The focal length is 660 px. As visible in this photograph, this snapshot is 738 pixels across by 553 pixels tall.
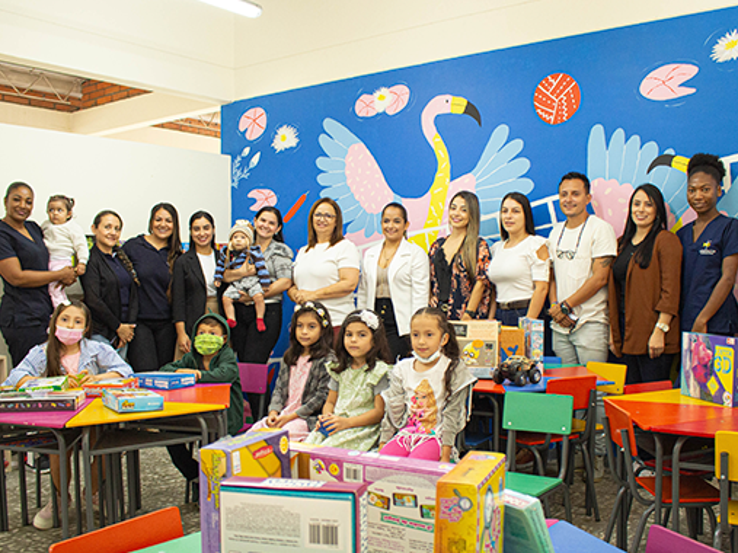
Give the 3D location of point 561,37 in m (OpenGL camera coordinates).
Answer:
(1.52, 1.89, -5.10)

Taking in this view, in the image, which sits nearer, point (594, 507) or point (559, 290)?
point (594, 507)

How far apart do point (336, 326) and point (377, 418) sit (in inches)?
54.2

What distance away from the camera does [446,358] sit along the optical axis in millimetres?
3376

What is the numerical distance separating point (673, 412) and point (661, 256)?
5.19 ft

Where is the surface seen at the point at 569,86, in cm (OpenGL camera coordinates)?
(157, 148, -505)

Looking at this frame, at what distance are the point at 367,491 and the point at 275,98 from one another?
6.21 m

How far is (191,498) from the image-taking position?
13.2 feet

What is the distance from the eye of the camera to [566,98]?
506 cm

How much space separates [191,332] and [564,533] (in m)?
3.93

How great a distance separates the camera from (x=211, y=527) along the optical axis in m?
1.28

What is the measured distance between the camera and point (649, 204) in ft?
13.8

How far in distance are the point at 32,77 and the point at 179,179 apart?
4252 millimetres

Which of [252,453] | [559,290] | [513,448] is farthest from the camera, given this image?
[559,290]

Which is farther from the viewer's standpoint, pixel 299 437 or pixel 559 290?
pixel 559 290

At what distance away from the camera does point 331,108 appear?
21.3ft

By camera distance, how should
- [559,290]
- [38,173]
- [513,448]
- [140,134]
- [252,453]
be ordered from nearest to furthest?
[252,453] → [513,448] → [559,290] → [38,173] → [140,134]

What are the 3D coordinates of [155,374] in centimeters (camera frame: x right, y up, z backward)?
(-119, -55, -371)

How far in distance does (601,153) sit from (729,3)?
1.27 metres

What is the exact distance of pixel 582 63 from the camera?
4977mm

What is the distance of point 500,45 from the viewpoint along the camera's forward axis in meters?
5.43

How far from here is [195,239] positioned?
5252 millimetres

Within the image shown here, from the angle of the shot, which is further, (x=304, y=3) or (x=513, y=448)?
(x=304, y=3)
